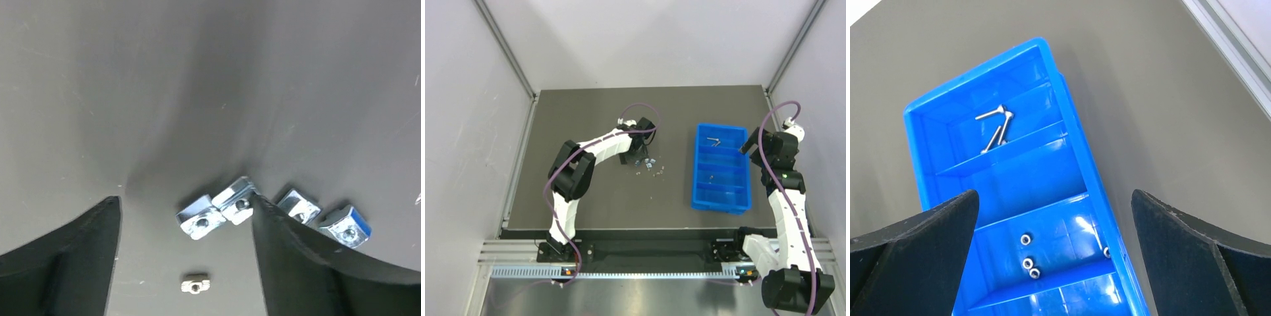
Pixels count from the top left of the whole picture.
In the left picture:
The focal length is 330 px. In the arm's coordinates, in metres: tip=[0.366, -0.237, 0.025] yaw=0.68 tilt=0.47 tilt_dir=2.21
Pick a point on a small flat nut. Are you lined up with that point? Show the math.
Small flat nut: at (195, 283)
Going straight down, the gripper lands at: (184, 194)
Gap right in the picture ≈ 0.005 m
Gap up in the picture ≈ -0.053 m
Picture right, in the arm's axes = (cos(yaw), sin(yaw)) = (cos(0.68), sin(0.68)) = (0.778, 0.629)
Picture up, in the arm's axes = (-sin(yaw), cos(yaw)) = (-0.629, 0.778)
Move = gap right × picture right + gap up × picture up = 0.005 × (0.778, 0.629) + (-0.053) × (-0.629, 0.778) = (0.037, -0.038) m
Target = tip + move = (0.366, -0.237) + (0.037, -0.038) = (0.403, -0.275) m
Length of the move = √(0.037² + (-0.038)²) = 0.053 m
Lined up (within 0.02 m)? 0.053 ≥ 0.02, so no
